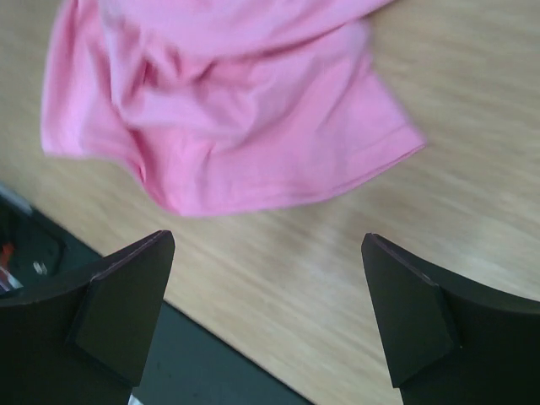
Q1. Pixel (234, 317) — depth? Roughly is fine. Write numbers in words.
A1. Thirty centimetres

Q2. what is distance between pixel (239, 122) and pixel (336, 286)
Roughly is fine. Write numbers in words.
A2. Sixteen centimetres

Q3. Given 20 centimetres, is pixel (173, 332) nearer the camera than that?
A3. No

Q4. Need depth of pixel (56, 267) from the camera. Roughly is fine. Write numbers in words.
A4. Thirty-seven centimetres

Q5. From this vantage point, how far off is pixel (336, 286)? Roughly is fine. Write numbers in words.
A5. Twenty-seven centimetres

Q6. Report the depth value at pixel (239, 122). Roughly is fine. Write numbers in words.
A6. Twenty-seven centimetres

